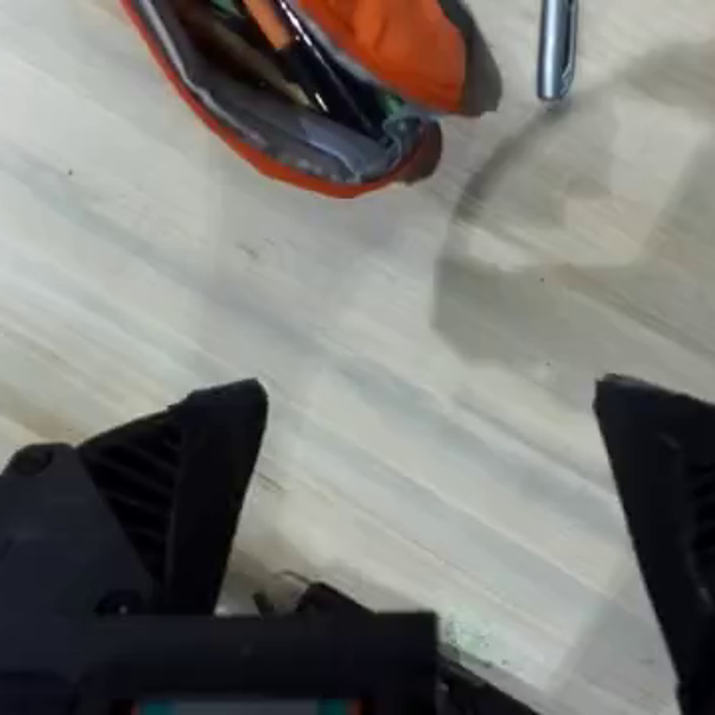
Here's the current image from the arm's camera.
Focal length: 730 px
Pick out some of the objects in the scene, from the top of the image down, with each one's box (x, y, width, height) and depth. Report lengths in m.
silver pen: [536, 0, 42, 101]; 0.313 m
orange pencil case: [123, 0, 377, 197]; 0.271 m

